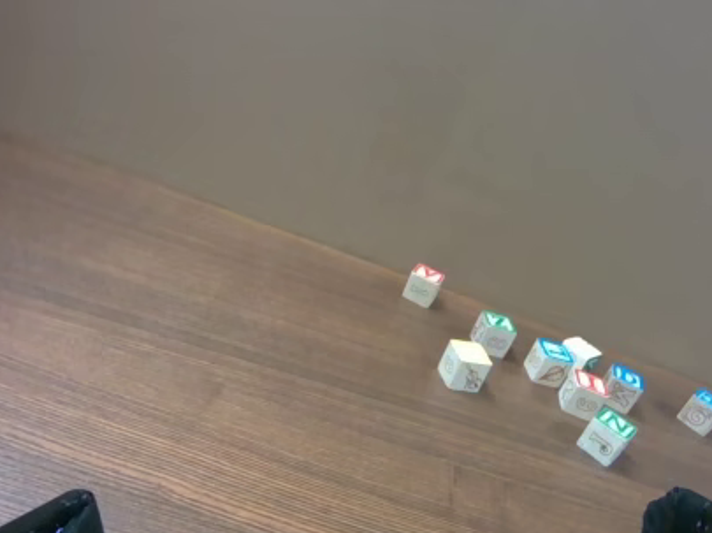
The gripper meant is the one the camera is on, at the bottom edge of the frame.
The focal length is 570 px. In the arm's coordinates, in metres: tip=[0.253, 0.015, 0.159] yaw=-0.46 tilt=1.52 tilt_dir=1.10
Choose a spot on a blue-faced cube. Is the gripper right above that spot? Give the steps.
Blue-faced cube: at (549, 363)
Where the gripper would land: below the picture
Error right in the picture ~ 0.208 m
Error up in the picture ~ 0.364 m
Picture right, in the arm's axes = (cos(yaw), sin(yaw)) = (cos(-0.46), sin(-0.46)) = (0.896, -0.444)
Picture up, in the arm's axes = (-sin(yaw), cos(yaw)) = (0.444, 0.896)
Move = error right * picture right + error up * picture up = 0.208 * (0.896, -0.444) + 0.364 * (0.444, 0.896) = (0.348, 0.234) m
Goal = tip + move = (0.253, 0.015) + (0.348, 0.234) = (0.601, 0.249) m
Length of the move = sqrt(0.348**2 + 0.234**2) = 0.419 m
Lined up (within 0.02 m)? 0.419 >= 0.02, so no
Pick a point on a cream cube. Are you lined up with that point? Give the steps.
Cream cube: at (607, 437)
Where the gripper would land: below the picture
Error right in the picture ~ 0.236 m
Error up in the picture ~ 0.278 m
Picture right, in the arm's axes = (cos(yaw), sin(yaw)) = (cos(-0.46), sin(-0.46)) = (0.896, -0.444)
Picture up, in the arm's axes = (-sin(yaw), cos(yaw)) = (0.444, 0.896)
Move = error right * picture right + error up * picture up = 0.236 * (0.896, -0.444) + 0.278 * (0.444, 0.896) = (0.335, 0.144) m
Goal = tip + move = (0.253, 0.015) + (0.335, 0.144) = (0.588, 0.159) m
Length of the move = sqrt(0.335**2 + 0.144**2) = 0.365 m
Lined up (within 0.02 m)? 0.365 >= 0.02, so no
